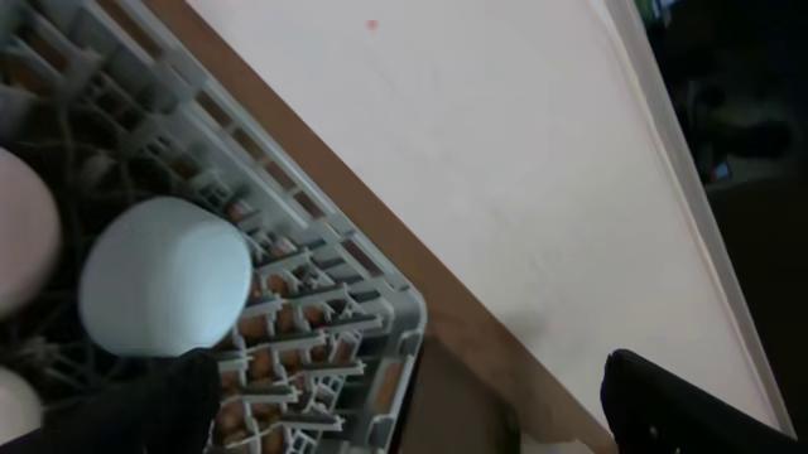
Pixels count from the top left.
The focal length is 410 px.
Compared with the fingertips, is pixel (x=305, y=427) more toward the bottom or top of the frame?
Pixel (x=305, y=427) is closer to the bottom edge than the fingertips.
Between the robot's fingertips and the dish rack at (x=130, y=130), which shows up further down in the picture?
The robot's fingertips are further down in the picture.
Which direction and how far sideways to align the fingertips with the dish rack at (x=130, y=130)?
243 mm to the left.
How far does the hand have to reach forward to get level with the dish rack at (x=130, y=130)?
Close to 288 mm.
